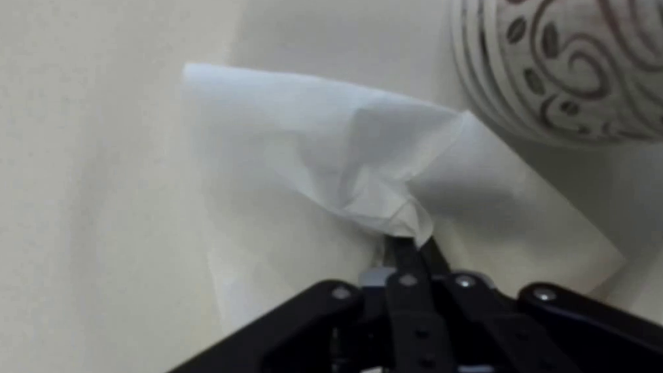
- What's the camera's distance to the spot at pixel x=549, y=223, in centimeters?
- ~17.2 centimeters.
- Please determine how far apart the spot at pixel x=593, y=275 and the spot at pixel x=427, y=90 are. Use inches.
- ~3.9 inches.
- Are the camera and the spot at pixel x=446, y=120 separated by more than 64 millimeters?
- Yes.
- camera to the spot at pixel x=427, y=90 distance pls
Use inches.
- ~6.3 inches.
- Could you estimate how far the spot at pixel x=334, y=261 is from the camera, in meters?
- ~0.166 meters.
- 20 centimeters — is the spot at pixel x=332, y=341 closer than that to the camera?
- Yes.
